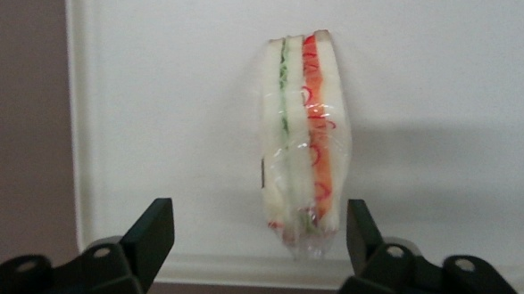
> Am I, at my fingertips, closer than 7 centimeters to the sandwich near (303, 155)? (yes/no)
yes
